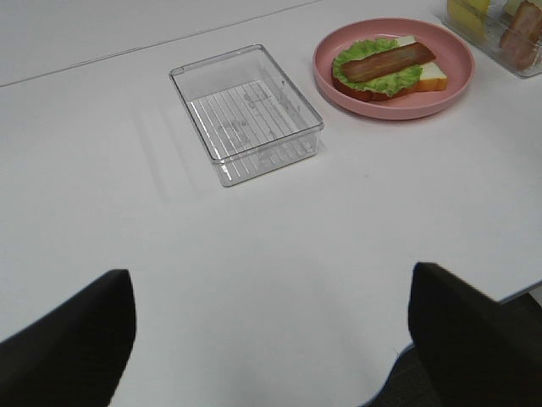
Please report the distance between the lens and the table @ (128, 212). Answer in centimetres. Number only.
46
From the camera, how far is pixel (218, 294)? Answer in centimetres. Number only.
39
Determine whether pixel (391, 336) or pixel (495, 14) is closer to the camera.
pixel (391, 336)
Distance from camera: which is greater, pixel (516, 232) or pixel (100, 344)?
pixel (516, 232)
